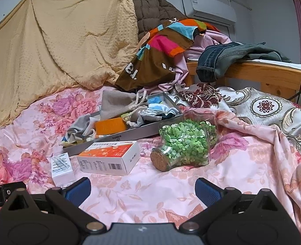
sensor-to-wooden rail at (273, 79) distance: 14.2 inches.
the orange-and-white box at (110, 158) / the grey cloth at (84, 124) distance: 8.4 inches.
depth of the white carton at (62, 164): 13.3 inches.
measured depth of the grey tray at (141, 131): 16.7 inches.
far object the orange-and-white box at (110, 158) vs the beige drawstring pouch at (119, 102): The beige drawstring pouch.
